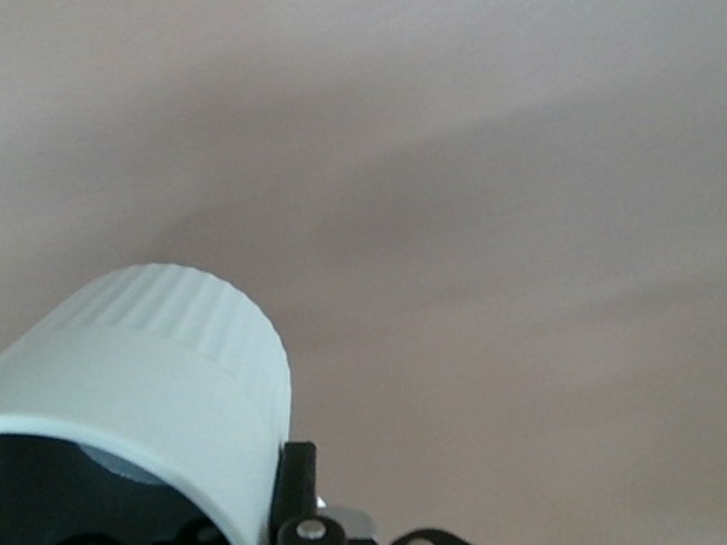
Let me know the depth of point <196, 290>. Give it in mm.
164
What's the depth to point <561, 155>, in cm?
29.0
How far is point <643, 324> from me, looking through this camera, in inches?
12.6
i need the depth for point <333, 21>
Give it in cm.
27.0
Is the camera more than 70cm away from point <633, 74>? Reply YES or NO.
NO
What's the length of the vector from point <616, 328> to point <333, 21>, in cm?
19.1
